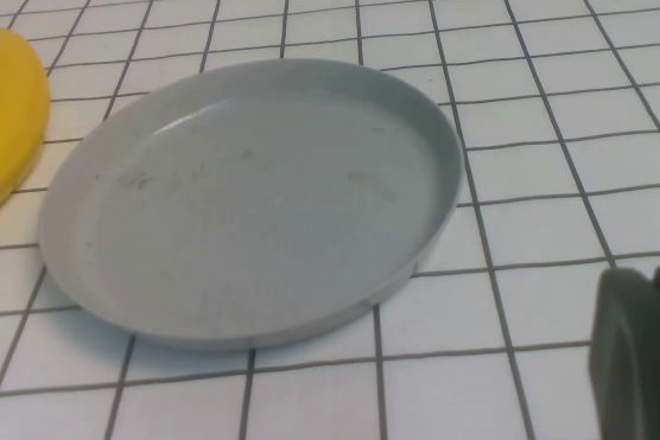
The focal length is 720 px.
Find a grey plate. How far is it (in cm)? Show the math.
Position in the image: (251, 199)
Edge pixels: (41, 248), (462, 163)
Apparent span = √((462 - 41)² + (248 - 163)²) = 429 px
Real span ≈ 18.4 cm
Depth = focal length · real span / apparent span = 720 · 18.4 / 429 = 30.9 cm
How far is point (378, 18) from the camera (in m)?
0.46
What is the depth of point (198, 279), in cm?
30.2
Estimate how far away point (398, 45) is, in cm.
43.3
